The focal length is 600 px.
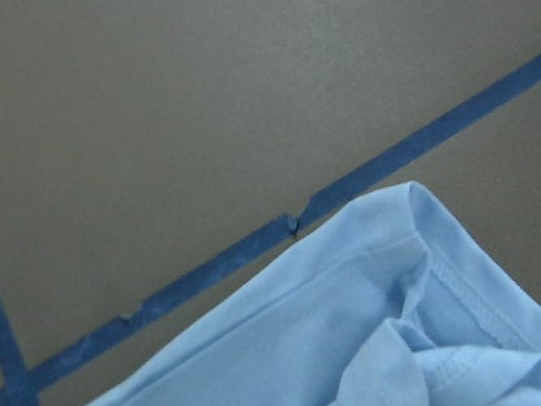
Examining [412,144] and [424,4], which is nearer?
[412,144]

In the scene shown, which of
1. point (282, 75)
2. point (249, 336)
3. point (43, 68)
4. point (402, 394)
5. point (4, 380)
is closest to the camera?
point (402, 394)

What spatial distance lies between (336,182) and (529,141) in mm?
78

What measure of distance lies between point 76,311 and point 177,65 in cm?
11.9

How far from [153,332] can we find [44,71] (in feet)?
0.474

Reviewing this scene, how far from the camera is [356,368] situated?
8.04 inches

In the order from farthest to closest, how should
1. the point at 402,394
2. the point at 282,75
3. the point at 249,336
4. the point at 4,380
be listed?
the point at 282,75 → the point at 4,380 → the point at 249,336 → the point at 402,394

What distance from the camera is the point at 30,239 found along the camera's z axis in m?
0.263

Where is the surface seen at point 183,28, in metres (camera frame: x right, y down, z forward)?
(-0.043, -0.085, 0.289)

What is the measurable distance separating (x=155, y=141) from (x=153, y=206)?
1.23 inches

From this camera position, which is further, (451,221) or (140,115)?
(140,115)

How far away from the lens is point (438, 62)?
0.847ft

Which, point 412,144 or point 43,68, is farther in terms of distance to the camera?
point 43,68

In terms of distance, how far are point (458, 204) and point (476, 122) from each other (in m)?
0.037

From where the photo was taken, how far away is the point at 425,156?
0.244 m

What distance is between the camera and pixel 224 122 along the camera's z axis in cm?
26.6

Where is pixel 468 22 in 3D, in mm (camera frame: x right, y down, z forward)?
(87, -79, 262)

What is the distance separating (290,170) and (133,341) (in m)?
0.092

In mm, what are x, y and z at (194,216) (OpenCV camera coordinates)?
(-32, 5, 253)

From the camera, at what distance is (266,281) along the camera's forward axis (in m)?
0.224

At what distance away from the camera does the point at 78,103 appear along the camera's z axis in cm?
28.5

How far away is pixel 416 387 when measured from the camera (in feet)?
0.642

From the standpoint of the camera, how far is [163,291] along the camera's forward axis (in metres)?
0.244
